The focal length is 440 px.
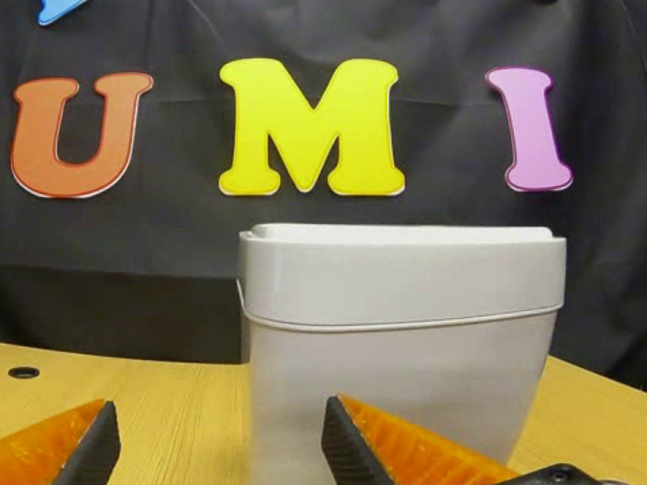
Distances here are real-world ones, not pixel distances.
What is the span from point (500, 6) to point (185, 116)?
0.79 meters

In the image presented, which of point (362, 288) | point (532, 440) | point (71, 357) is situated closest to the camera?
point (362, 288)

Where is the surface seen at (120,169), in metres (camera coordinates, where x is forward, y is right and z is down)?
(0.711, -0.363, -0.152)

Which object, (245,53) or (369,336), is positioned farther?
(245,53)

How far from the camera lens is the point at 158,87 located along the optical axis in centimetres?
73.8

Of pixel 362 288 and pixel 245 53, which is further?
pixel 245 53

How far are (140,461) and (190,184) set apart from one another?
531 millimetres

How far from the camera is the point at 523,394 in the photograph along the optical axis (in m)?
0.21

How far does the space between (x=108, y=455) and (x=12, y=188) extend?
30.64 inches

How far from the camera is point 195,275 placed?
721 mm

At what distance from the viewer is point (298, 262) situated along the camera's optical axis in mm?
177

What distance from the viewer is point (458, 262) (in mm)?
189

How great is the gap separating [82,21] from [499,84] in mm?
906

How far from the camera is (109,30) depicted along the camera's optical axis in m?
0.73

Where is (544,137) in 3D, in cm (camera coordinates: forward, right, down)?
(80.4, 47.4, -23.5)

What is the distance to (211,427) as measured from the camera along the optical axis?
1.521 feet

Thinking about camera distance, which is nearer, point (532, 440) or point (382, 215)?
point (532, 440)

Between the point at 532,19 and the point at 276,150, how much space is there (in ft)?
2.42

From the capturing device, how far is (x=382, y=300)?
0.599 ft

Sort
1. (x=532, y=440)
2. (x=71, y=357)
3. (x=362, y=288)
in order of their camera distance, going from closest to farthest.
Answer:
(x=362, y=288) → (x=532, y=440) → (x=71, y=357)

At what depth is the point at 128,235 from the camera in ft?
2.31

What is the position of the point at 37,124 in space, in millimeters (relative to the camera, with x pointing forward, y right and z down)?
(683, -548, -266)

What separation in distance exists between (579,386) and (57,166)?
3.292 ft
